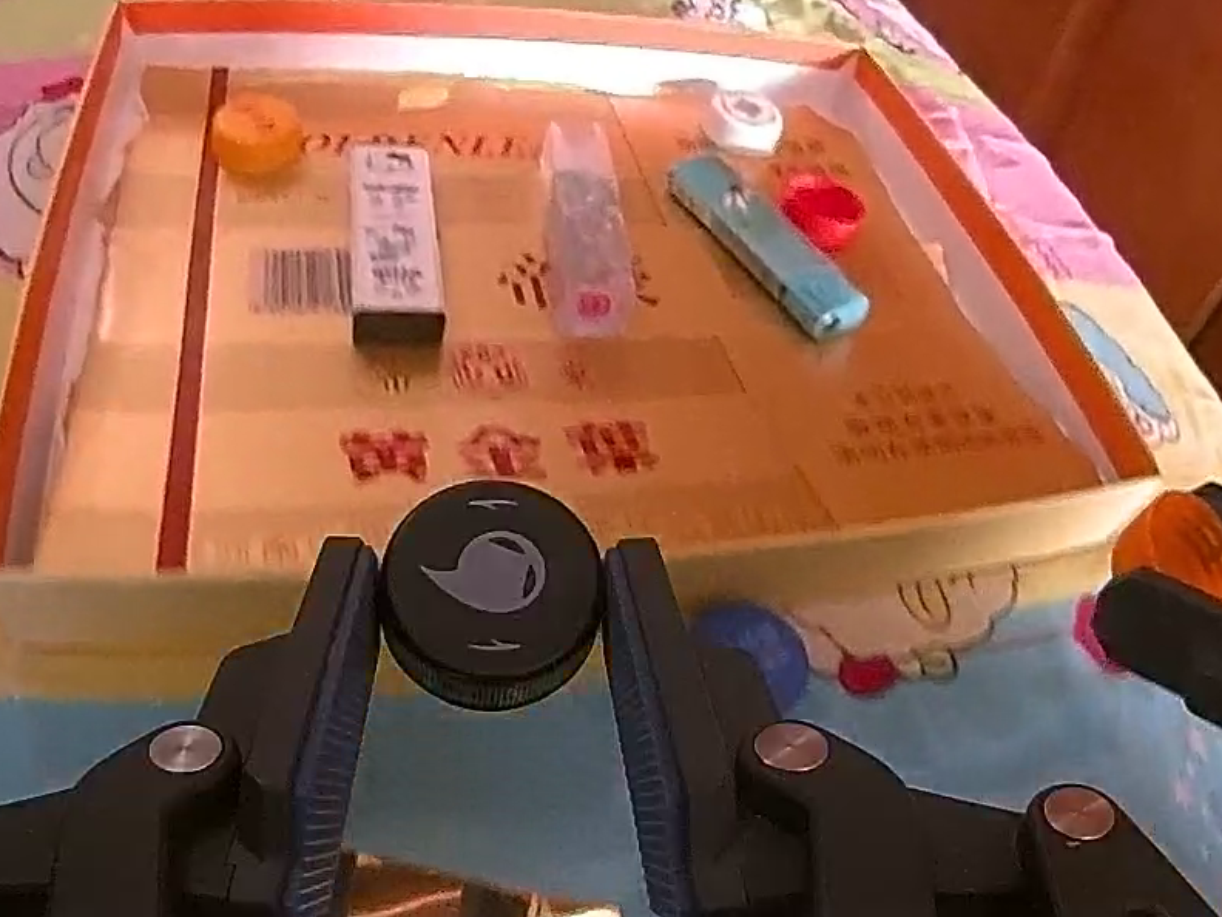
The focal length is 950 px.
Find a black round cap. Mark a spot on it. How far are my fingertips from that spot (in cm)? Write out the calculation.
Where the fingertips would meet: pixel (496, 567), depth ≈ 13.1 cm
Black round cap: pixel (492, 575), depth ≈ 12.0 cm
Forward = object depth - fingertip depth = 12.0 - 13.1 = -1.1 cm
Right of the fingertips ≈ 0.0 cm
Down from the fingertips ≈ -0.2 cm
Straight-line distance = sqrt(forward^2 + right^2 + down^2) = sqrt((-1.1)^2 + 0.0^2 + (-0.2)^2) = 1.1 cm
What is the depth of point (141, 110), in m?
0.314
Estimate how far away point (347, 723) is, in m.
0.094
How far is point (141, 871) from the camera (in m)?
0.063
